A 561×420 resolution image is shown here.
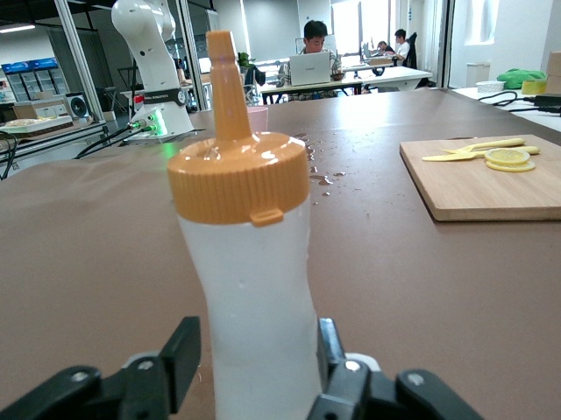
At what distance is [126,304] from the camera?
1.027 feet

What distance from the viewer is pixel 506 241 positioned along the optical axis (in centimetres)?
33.7

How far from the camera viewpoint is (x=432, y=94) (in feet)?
4.616

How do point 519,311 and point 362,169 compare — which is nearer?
point 519,311

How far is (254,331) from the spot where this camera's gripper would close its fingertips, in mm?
34

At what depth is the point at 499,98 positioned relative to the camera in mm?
1129

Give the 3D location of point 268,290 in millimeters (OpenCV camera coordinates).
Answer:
(-5, 30, 127)

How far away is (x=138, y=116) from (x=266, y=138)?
1.077m

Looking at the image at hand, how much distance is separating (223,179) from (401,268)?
253mm

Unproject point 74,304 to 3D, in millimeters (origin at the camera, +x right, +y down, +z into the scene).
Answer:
(-200, 89, 322)

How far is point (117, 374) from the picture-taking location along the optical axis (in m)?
0.113

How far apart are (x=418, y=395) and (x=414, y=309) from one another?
18.0 cm

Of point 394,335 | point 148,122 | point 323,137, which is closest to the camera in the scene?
point 394,335

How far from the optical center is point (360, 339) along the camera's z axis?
0.797ft

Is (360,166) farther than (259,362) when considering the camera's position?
Yes

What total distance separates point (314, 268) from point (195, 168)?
23.9 cm

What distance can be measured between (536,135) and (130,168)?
2.864 ft

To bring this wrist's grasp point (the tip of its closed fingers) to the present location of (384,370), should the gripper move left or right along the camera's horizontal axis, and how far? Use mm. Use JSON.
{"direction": "right", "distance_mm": 76}

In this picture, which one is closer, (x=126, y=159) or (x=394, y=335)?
(x=394, y=335)

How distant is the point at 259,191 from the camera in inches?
4.43

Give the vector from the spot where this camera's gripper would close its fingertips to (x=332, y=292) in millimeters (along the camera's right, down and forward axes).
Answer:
(54, 11, 132)

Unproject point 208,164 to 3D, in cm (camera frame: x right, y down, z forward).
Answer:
(-2.5, -1.5, 11.2)

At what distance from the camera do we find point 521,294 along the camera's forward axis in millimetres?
266

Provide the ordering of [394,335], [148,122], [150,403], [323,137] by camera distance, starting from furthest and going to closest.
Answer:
[148,122] > [323,137] > [394,335] > [150,403]

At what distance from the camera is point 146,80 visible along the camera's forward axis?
40.35 inches

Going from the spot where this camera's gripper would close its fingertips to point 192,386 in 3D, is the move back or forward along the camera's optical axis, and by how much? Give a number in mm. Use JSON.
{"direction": "forward", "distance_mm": 58}

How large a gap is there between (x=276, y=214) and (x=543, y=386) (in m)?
0.200
